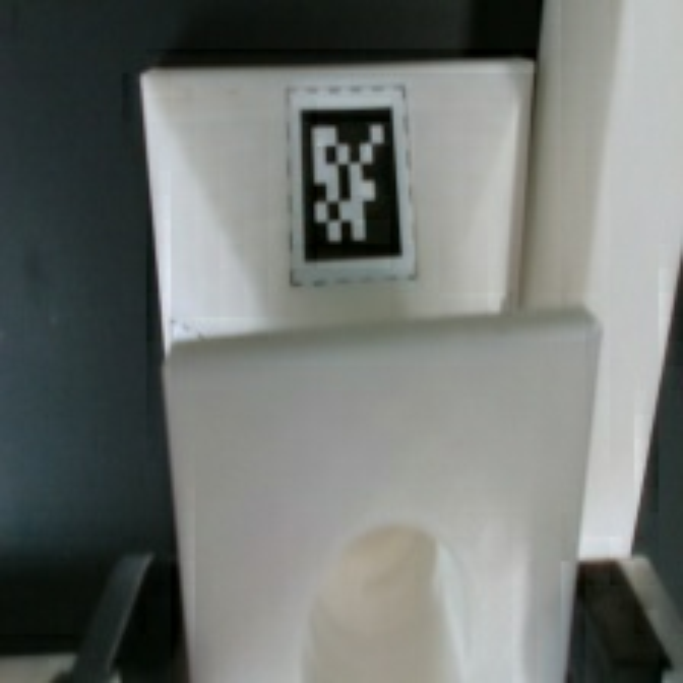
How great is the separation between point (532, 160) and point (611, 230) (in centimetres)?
2.6

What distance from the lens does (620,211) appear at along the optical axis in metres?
0.09

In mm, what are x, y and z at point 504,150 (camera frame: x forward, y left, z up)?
(115, -38, 25)

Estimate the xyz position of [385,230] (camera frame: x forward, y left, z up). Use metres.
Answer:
(0.111, -0.009, 0.014)

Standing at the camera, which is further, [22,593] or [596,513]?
[22,593]

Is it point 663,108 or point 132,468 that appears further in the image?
point 132,468

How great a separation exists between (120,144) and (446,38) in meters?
0.08

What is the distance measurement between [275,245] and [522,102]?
61mm

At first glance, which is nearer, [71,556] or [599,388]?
[599,388]

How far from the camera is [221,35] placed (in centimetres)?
10.7

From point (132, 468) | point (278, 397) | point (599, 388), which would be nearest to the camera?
point (278, 397)

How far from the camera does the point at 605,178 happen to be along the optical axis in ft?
0.30

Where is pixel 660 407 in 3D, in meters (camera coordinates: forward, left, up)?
(0.142, -0.092, -0.012)

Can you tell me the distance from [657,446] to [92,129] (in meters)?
0.16

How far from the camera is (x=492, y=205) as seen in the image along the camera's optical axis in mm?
116

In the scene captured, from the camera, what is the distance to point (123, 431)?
123 mm

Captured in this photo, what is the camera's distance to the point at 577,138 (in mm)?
100

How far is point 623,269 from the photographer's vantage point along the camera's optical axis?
0.10m

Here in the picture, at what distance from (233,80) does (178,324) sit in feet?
0.11

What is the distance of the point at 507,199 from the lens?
11.6 cm

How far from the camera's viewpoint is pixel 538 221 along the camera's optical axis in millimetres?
114

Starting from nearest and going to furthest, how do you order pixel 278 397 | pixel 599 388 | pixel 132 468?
1. pixel 278 397
2. pixel 599 388
3. pixel 132 468

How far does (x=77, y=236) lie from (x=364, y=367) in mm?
79
